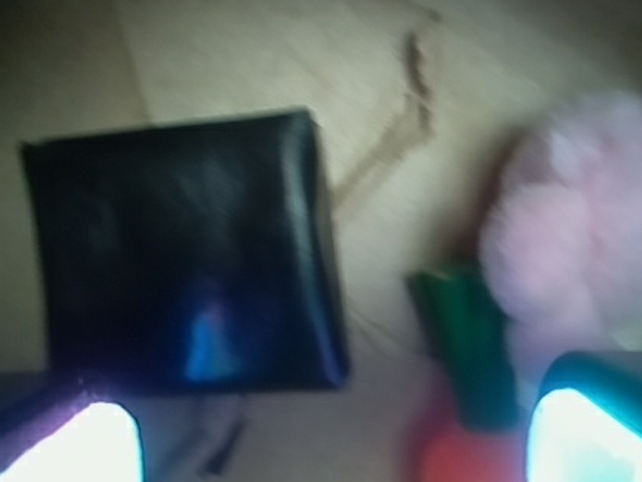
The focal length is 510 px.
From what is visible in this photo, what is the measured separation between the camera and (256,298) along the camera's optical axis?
2.92 inches

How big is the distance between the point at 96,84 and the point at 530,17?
88 millimetres

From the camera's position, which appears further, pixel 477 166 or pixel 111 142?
pixel 477 166

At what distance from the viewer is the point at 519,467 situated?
9.1 centimetres

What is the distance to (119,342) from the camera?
7.3 centimetres

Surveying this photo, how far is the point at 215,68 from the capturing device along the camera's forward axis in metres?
0.098

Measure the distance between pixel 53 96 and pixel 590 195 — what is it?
0.318 feet

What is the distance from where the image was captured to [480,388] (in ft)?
0.301

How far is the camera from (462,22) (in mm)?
102

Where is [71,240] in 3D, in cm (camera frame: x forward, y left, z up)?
(7.3, 3.6, 0.0)

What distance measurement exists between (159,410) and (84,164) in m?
0.052

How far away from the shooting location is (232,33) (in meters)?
0.098

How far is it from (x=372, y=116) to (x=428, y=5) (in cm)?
2.5

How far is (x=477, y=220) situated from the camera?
4.19 inches

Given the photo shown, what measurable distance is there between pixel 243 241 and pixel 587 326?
0.055m

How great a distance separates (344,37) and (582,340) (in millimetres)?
70

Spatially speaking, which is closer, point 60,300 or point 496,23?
point 60,300

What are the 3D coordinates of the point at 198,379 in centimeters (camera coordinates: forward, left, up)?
(7.4, 1.8, -2.0)

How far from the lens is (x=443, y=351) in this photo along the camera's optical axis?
96 mm

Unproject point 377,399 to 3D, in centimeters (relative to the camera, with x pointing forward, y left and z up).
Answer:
(10.6, -1.2, -3.3)

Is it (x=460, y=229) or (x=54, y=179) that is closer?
(x=54, y=179)
